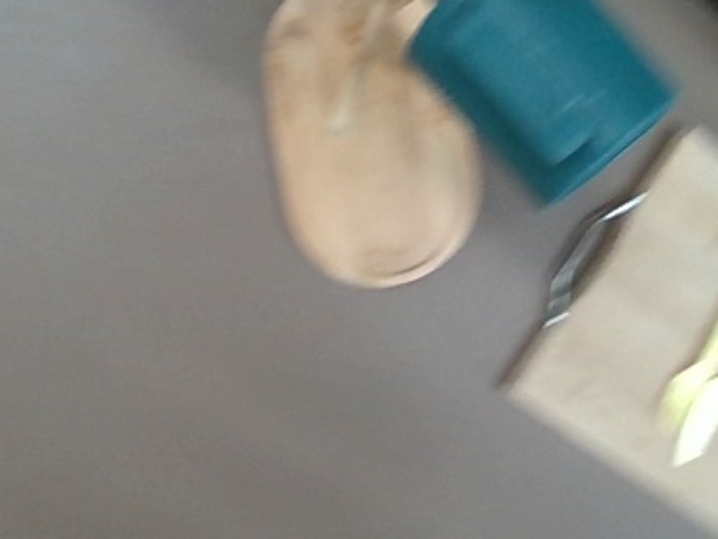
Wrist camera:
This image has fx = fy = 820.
The point at (541,299) — depth? Tell me briefly.
=> Somewhere near 63.6 centimeters.
Could you estimate how far the point at (153,354) is from the camera? Tell me briefly.
=> Somewhere near 57.0 centimeters.
How far off is the point at (5,125) from the point at (153,354)? Tell me briefly.
=> Around 18.1 centimeters.
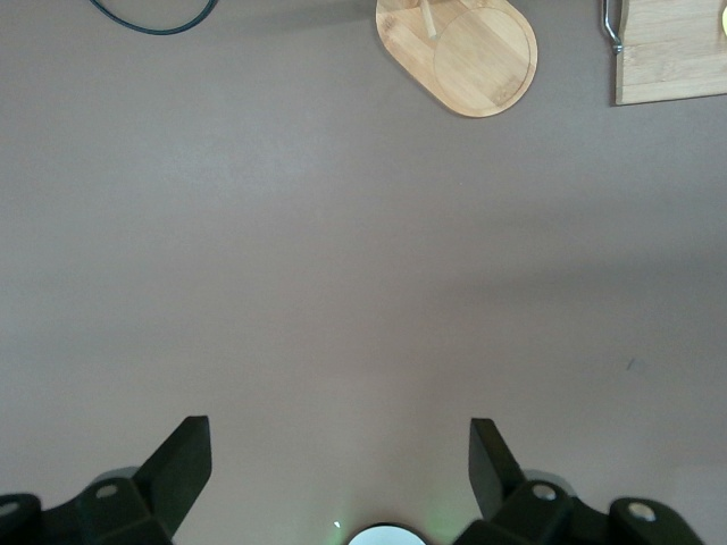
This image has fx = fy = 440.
The point at (276,298) — depth? Tell me briefly.
=> Somewhere near 64.0 centimeters.
Could you estimate how far the point at (611,295) is from the camera? Tell me briefly.
=> Somewhere near 61.2 centimeters.
How far off is the point at (242,147) from the point at (276,298)? Tell me briefly.
=> Around 21.5 centimeters.
